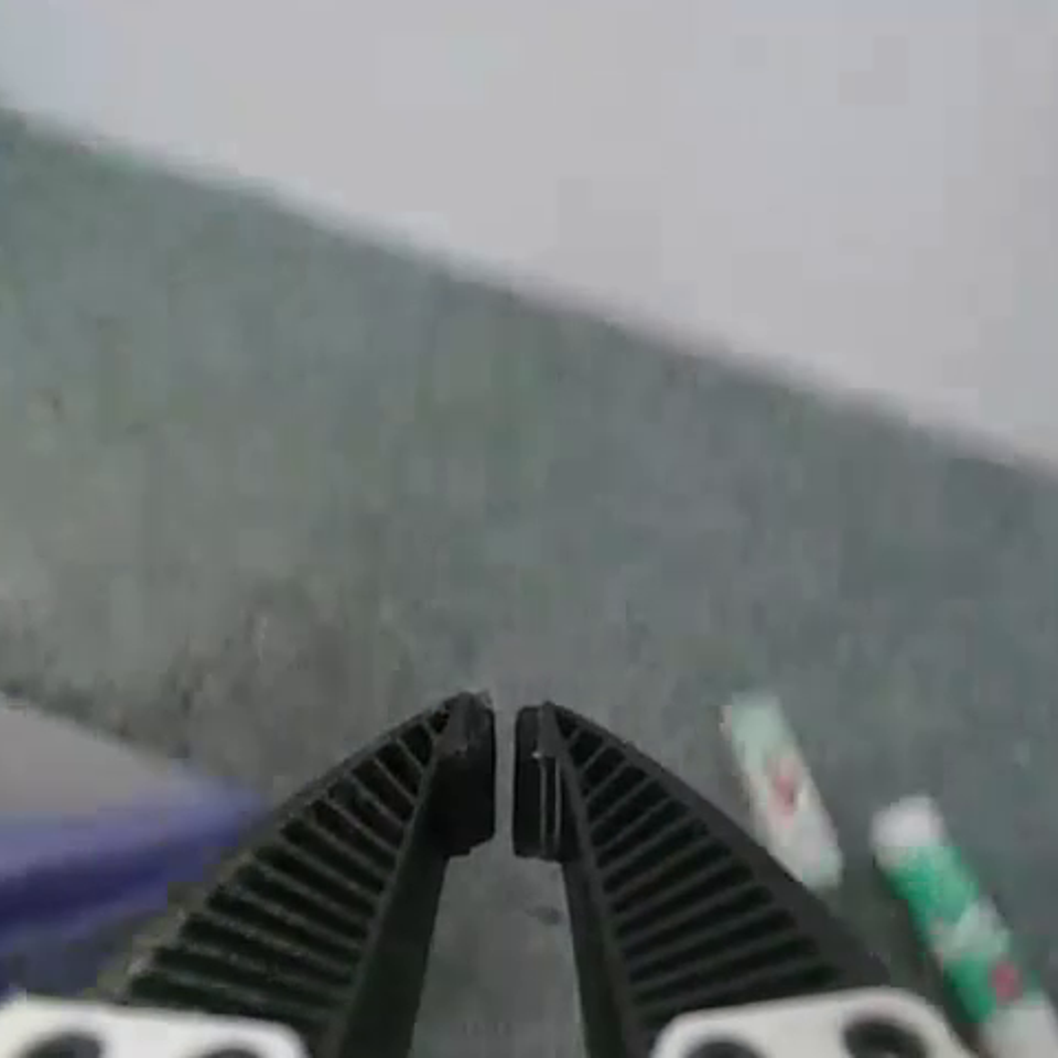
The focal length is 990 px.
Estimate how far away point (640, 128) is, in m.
0.412
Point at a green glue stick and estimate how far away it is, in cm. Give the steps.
Pixel: (1012, 1019)
Edge pixels: (936, 960), (1001, 922)
Apparent size = sqrt((1001 - 936)^2 + (960 - 922)^2) = 75 px
True size ≈ 2.1 cm
Distance = focal length * true size / apparent size = 990 * 2.1 / 75 = 27.7 cm
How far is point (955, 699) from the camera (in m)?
0.351
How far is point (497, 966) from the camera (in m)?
0.267
